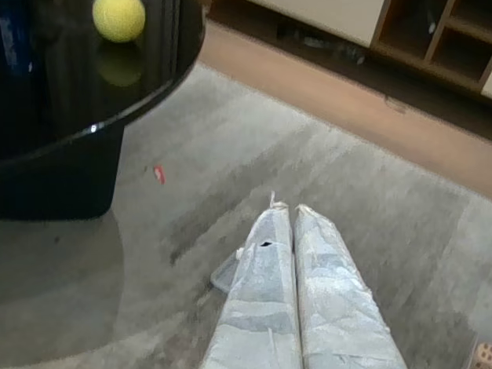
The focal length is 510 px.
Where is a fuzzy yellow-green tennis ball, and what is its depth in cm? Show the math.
Pixel: (118, 6)
Endpoints: (92, 13), (144, 13)
Span in the image = 144 - 92 = 52 px
Actual span ≈ 6.7 cm
Distance = focal length · actual span / span in the image = 510 · 6.7 / 52 = 65.7 cm
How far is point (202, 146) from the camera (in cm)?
128.8
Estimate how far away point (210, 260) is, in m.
1.029
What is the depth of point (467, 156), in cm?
145.0
